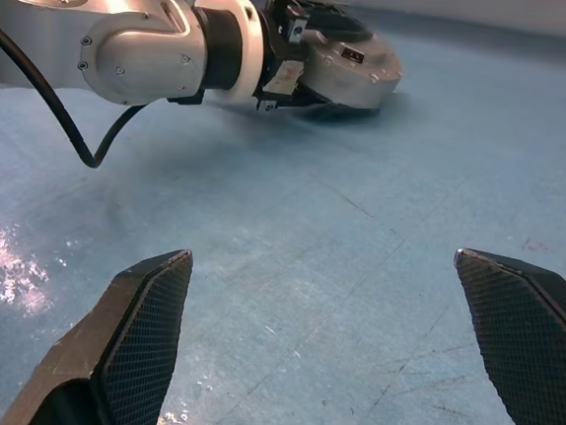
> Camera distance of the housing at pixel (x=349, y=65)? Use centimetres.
29.8 cm
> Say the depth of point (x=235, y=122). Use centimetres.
34.6 cm
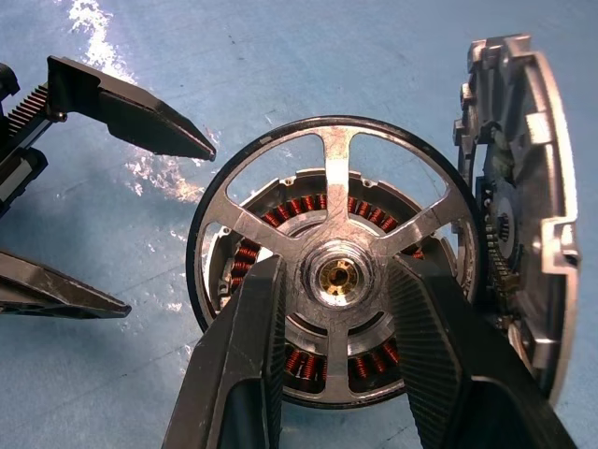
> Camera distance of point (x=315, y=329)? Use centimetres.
11.2 cm
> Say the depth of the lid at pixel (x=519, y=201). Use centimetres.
7.8 cm
